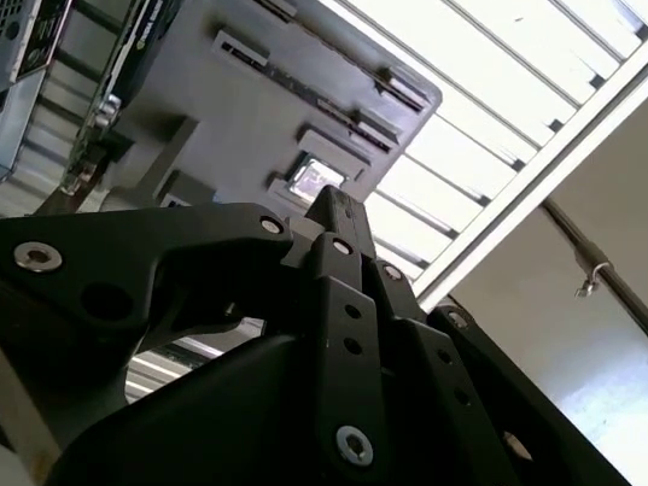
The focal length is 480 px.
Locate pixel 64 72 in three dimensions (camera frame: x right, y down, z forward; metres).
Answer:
(-0.187, -0.123, 0.336)

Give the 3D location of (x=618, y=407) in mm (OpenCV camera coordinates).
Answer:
(1156, 644, 1889)

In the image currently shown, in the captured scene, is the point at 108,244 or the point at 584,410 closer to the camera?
the point at 108,244

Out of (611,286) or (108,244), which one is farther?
(611,286)

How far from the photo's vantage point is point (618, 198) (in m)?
1.299

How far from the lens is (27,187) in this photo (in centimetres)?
38.5

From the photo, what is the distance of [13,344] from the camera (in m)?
0.068

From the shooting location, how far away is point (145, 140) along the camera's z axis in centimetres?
35.9

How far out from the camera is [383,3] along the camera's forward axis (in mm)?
313

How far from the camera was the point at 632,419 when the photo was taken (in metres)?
1.940

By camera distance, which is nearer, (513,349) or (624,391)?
(513,349)

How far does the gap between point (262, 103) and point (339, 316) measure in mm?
283

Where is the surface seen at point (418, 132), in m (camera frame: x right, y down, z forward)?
(0.071, -0.084, 0.360)

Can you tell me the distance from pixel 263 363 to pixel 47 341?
3.2 cm

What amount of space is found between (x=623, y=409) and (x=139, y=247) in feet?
7.487

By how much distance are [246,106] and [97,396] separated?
0.303m

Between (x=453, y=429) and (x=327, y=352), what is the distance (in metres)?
0.022

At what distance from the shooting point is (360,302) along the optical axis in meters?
0.097

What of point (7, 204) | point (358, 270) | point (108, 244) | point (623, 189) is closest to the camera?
point (108, 244)

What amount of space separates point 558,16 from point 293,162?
21.1 cm

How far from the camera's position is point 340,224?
0.450 ft

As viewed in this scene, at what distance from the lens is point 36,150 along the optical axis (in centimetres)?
36.7

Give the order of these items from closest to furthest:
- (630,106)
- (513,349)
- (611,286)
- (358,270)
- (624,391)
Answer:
(358,270)
(630,106)
(611,286)
(513,349)
(624,391)
